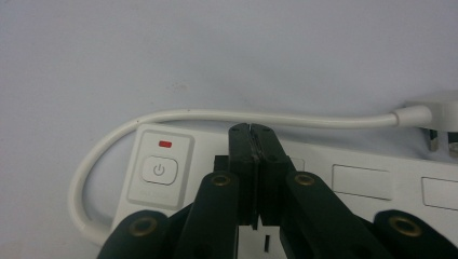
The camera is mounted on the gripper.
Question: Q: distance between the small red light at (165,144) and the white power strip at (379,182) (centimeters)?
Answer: 11.1

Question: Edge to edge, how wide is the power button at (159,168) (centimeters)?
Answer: 1.8

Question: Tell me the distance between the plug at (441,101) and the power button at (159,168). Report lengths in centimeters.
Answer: 15.1

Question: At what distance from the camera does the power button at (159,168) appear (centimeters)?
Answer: 12.1

